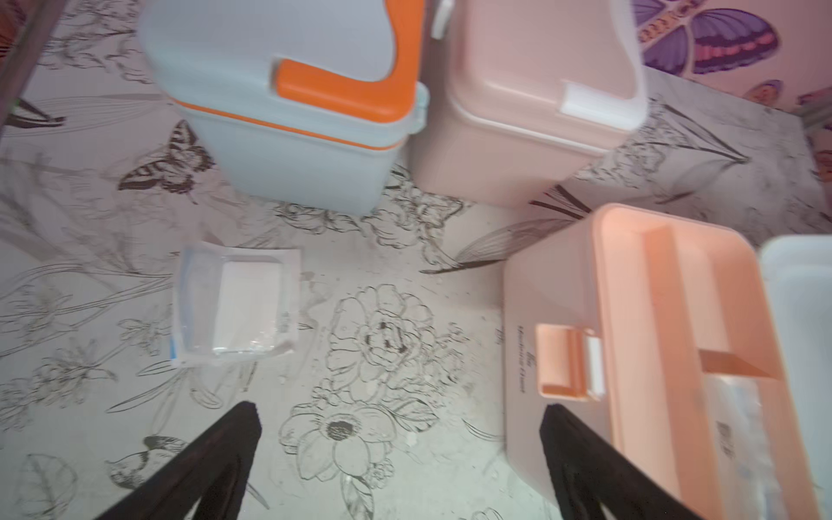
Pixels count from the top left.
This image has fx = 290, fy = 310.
- Report the depth value at the lid @ (x=310, y=66). Answer in millimetres. Answer in a sentence.
- From the look of it, the lid @ (x=310, y=66) is 158 millimetres from the camera.
- For pointing straight at the lid @ (x=310, y=66), is the needed shift up or down in the camera frame? Answer in a sentence.
- Pointing the TCP at the lid @ (x=310, y=66) means moving it in the image up.
- The lid @ (x=310, y=66) sits on which side of the fingers, left or right? Answer in a sentence.
- To line up with the lid @ (x=310, y=66), the gripper must shift left.
